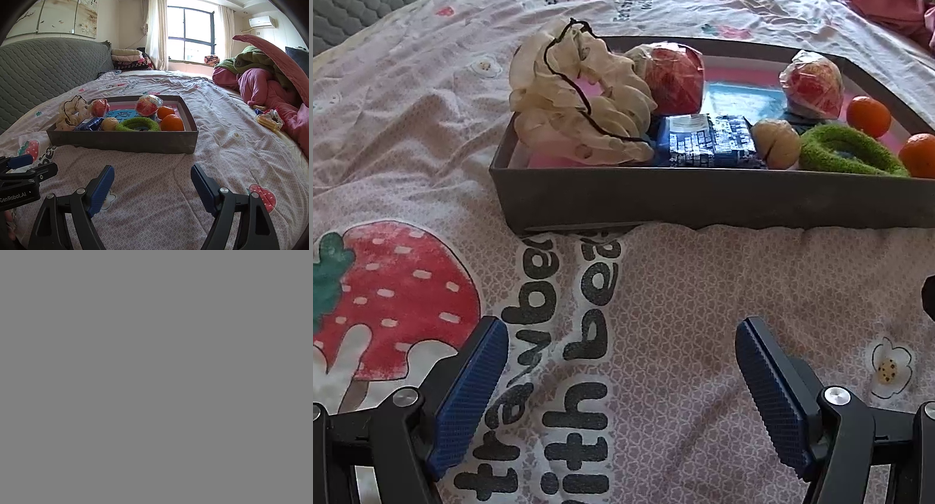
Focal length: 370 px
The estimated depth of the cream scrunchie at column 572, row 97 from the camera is 18 centimeters.
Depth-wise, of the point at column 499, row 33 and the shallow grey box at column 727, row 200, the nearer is the shallow grey box at column 727, row 200.
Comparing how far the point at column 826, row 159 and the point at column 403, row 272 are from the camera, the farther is the point at column 826, row 159.
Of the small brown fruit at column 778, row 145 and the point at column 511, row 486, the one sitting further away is the small brown fruit at column 778, row 145.
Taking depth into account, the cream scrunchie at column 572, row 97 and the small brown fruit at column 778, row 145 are 12 centimeters apart.
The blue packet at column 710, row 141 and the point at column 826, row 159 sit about 7 centimeters from each other.
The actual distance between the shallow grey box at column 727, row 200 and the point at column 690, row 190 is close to 2 centimeters.
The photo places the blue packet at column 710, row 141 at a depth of 18 centimeters.
